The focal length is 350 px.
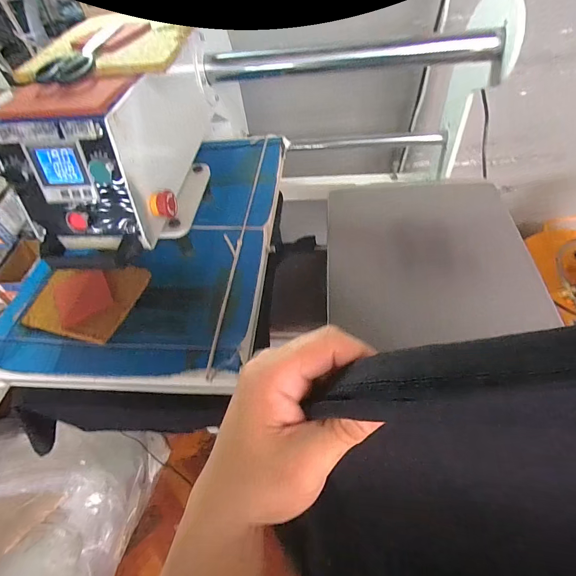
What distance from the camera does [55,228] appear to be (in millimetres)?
468

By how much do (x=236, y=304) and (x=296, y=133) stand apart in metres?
0.745

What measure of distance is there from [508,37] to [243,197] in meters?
0.533

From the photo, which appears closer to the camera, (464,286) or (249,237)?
(249,237)

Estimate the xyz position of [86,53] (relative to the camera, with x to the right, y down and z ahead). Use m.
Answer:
(-0.262, -0.304, 0.457)

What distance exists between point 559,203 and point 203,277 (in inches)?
51.21

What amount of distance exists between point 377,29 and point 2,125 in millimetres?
865

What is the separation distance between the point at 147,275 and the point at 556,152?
50.66 inches

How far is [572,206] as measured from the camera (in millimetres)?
1228

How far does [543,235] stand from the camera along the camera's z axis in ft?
3.937

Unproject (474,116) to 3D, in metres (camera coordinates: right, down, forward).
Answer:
(0.538, -0.495, 1.014)

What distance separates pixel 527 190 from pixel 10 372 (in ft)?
4.918

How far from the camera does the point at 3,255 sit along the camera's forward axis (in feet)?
3.008

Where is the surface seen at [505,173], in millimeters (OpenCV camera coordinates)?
(730, -384, 1182)

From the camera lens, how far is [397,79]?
0.978 meters

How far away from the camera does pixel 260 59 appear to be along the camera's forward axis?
725 millimetres

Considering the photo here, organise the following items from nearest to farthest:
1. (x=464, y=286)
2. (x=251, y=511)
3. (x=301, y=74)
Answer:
(x=251, y=511)
(x=464, y=286)
(x=301, y=74)

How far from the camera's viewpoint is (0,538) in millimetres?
964

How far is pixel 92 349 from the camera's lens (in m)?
0.493

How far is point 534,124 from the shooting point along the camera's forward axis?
106.8 centimetres

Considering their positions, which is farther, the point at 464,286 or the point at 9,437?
the point at 9,437

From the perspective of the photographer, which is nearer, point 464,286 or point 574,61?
point 464,286

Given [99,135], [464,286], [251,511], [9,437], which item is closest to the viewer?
[251,511]
